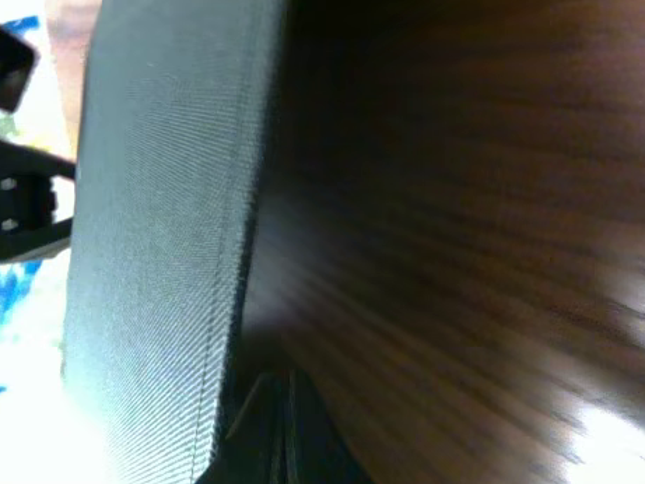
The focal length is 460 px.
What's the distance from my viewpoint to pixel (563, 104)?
7.4 centimeters.

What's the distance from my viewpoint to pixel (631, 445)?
7.7 centimeters.

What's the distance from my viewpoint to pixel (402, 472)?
13.0 centimeters.

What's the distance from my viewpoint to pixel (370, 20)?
10.3 centimeters.

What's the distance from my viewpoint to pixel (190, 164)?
11.3 centimeters.

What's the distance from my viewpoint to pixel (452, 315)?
10.2 centimeters.

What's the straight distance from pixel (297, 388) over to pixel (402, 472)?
6.5 centimeters.

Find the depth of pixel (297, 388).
8.4 centimeters.

